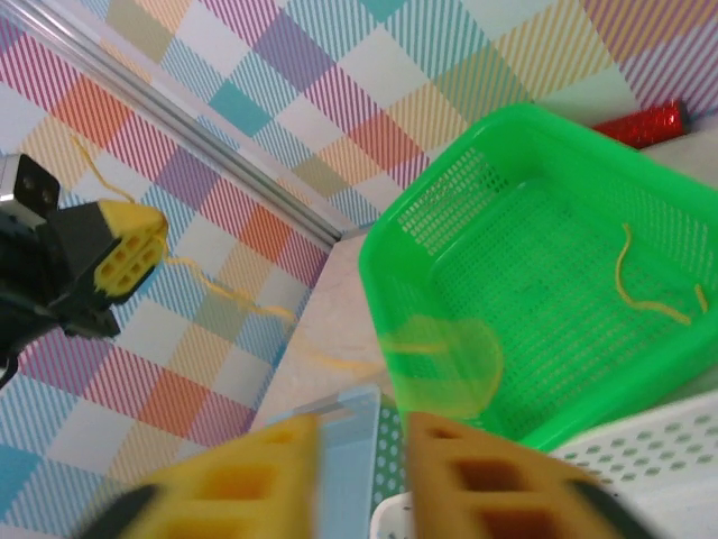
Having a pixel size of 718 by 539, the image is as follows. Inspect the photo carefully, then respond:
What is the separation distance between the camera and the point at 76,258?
27.4 centimetres

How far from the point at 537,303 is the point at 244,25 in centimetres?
49.2

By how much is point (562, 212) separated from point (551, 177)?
0.164 feet

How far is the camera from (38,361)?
627mm

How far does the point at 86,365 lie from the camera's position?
662mm

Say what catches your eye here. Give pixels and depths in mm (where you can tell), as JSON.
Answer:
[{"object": "yellow strand", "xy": [224, 292]}, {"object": "green basket", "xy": [448, 225], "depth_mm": 579}]

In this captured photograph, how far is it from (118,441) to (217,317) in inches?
9.65

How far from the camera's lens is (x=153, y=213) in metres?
0.30

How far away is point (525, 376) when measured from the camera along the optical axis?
1.327ft

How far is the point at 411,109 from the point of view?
0.58 m

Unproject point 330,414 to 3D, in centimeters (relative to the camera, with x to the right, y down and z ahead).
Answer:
(-2.6, 15.9, 48.7)

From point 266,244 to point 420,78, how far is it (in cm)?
45.8

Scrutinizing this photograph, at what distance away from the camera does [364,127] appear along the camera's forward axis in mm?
643

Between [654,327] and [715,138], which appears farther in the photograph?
[715,138]

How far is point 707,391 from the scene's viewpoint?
0.30m

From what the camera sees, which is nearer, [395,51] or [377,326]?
[377,326]

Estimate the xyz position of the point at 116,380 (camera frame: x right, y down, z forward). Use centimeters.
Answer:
(-37.1, 17.0, 68.3)
